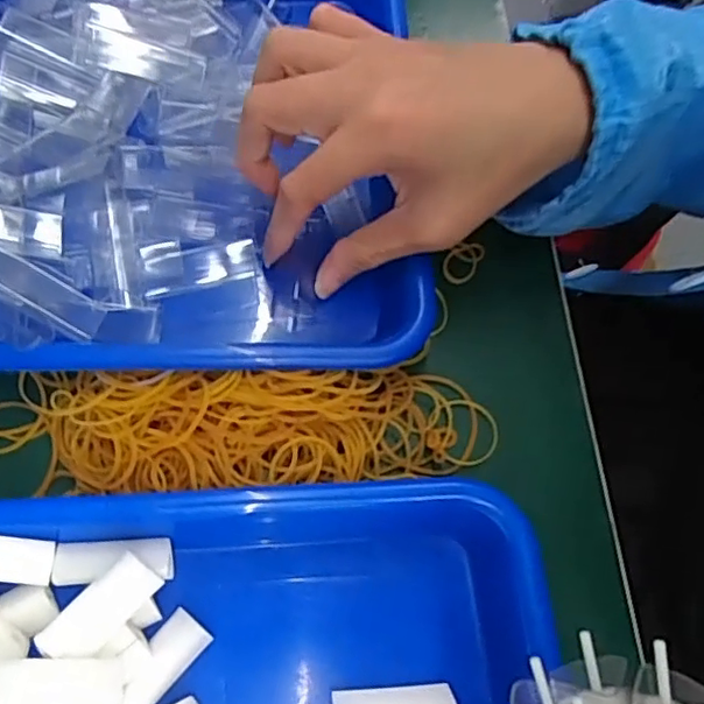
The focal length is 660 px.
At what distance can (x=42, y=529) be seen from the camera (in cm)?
23.3

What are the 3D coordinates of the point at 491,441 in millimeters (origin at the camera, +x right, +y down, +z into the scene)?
(61, 42, 305)

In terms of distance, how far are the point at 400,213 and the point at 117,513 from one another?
169 mm

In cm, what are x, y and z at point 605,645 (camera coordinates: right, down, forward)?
(10.1, 12.1, 27.3)

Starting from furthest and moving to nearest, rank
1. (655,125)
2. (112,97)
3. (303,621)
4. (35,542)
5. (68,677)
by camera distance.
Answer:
1. (112,97)
2. (655,125)
3. (303,621)
4. (35,542)
5. (68,677)

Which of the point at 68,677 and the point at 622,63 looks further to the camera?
the point at 622,63

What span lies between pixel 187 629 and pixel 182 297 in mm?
150

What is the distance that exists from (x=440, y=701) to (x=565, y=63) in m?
0.244

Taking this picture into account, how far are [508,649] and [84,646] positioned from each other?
159 millimetres

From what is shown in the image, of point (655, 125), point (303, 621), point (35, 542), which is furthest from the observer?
point (655, 125)

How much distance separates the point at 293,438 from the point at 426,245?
0.322 ft

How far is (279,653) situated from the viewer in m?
0.249

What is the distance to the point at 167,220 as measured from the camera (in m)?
0.311

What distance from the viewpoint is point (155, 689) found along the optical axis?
0.227 metres

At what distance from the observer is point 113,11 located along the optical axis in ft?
1.130

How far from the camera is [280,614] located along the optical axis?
0.840ft

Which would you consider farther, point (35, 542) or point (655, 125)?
point (655, 125)

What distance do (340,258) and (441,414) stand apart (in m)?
0.084

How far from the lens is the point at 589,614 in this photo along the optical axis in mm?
283

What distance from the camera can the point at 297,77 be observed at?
27.7 cm

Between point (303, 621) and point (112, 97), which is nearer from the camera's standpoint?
point (303, 621)

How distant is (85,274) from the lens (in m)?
0.294

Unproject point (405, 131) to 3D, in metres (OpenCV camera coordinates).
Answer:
(0.017, -0.080, 0.262)
